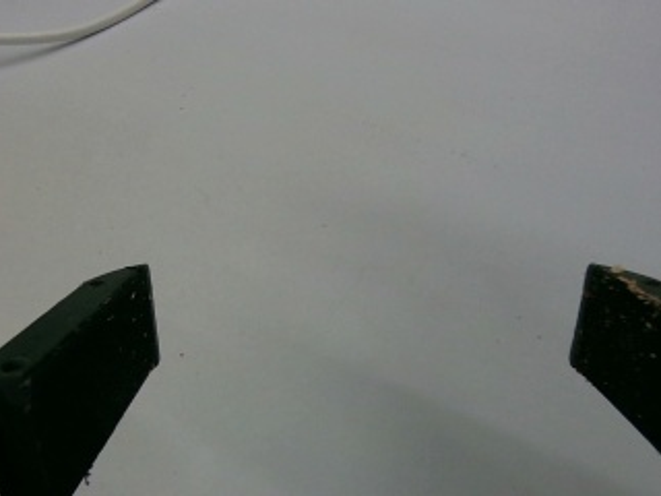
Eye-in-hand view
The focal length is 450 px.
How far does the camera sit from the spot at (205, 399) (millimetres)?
140 mm.
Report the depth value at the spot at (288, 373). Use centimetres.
14.5 cm.
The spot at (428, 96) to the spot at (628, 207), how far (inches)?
4.2 in.
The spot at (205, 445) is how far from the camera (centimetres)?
13.2 cm.
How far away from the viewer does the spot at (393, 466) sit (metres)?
0.127 m.
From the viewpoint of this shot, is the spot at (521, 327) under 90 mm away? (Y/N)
N.
